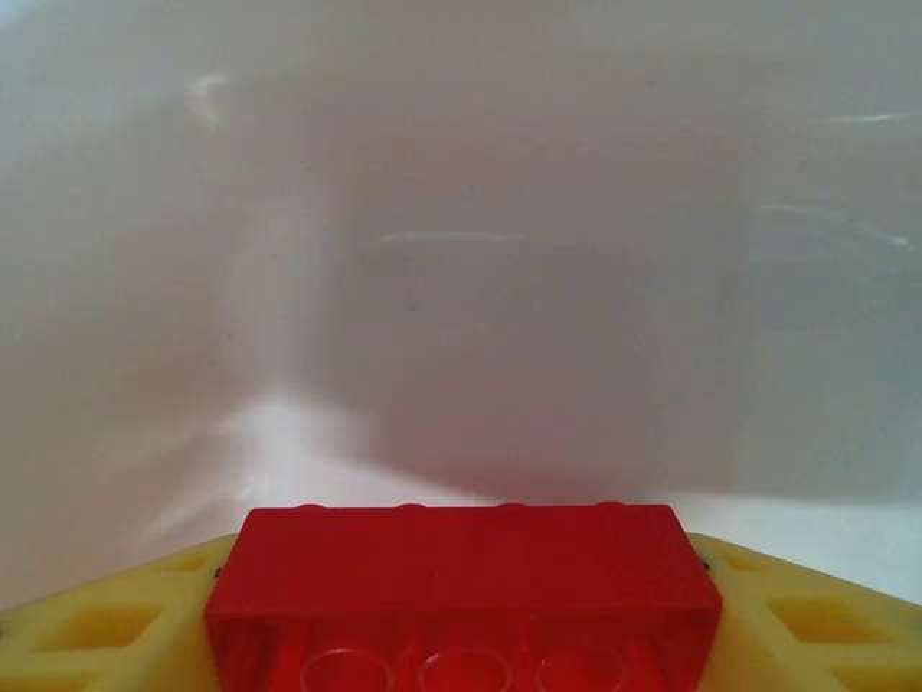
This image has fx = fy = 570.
What about the red lego near (510, 597), within 0.009m of the jaw tips? Write 1 for yes and 0 for no. Answer: 0
